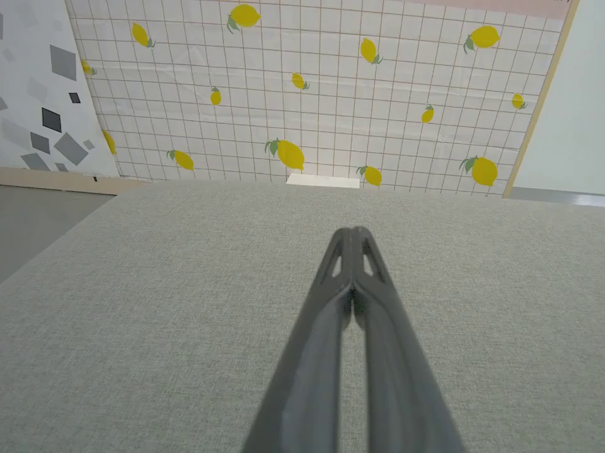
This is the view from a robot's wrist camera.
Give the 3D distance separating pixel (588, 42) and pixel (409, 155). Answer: 62.8 cm.
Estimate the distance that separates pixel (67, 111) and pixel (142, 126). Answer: 22.7 cm.
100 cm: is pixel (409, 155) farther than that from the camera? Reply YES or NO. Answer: NO.
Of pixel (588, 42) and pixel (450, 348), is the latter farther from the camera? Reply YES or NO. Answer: NO.
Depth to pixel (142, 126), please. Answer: 94.9 cm.
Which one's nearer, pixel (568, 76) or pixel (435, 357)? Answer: Pixel (435, 357).
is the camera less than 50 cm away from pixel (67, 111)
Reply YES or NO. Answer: NO.
